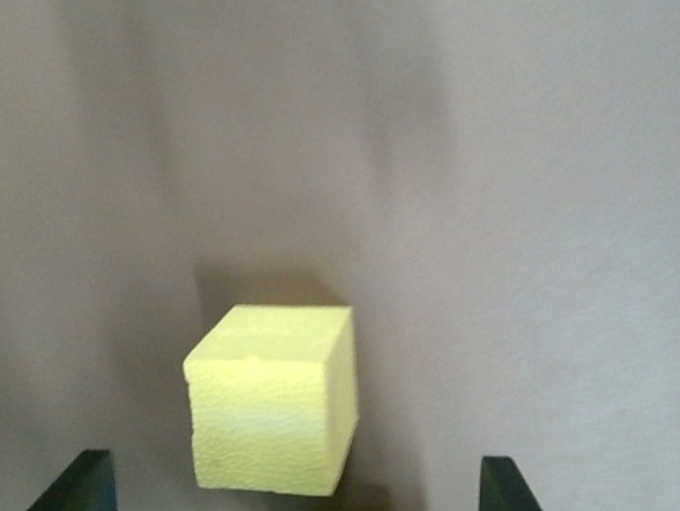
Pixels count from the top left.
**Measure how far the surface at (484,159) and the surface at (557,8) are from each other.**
66 mm

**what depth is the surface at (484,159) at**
267 mm

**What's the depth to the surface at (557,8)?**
247 mm

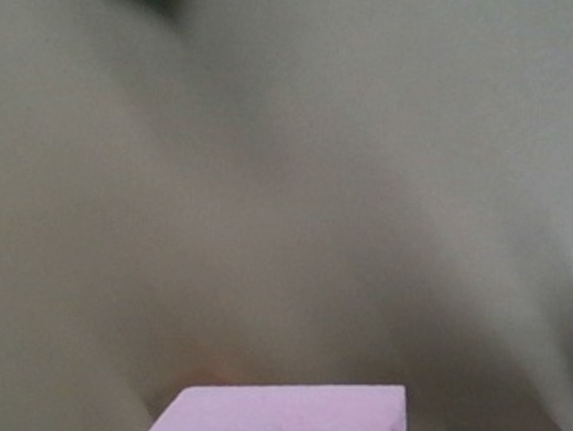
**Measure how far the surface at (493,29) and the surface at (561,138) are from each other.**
73 mm

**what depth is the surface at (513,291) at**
422 mm

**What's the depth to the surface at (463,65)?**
402 mm

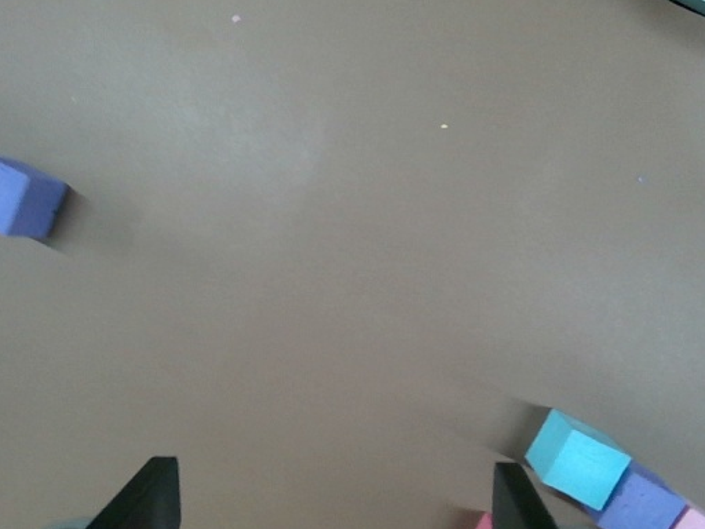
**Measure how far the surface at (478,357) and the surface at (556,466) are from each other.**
123 mm

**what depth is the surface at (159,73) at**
539 mm

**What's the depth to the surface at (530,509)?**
118 mm

